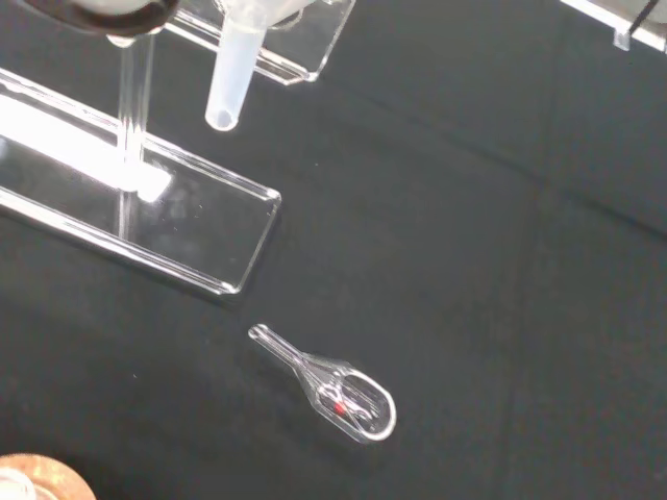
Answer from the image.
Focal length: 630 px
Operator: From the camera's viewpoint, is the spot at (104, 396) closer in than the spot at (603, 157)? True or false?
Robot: True.
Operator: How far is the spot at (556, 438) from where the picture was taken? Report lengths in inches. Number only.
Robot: 17.7
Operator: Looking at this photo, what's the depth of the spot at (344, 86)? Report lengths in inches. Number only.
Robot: 23.0
